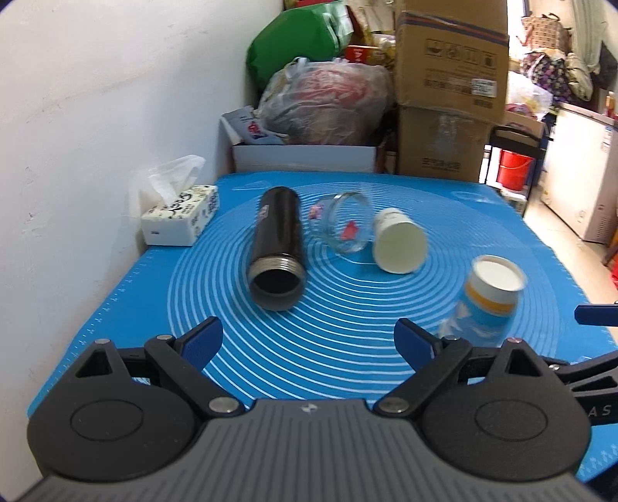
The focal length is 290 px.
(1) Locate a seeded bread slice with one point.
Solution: no seeded bread slice in this image
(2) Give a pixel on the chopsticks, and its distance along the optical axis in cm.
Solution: can't see any chopsticks
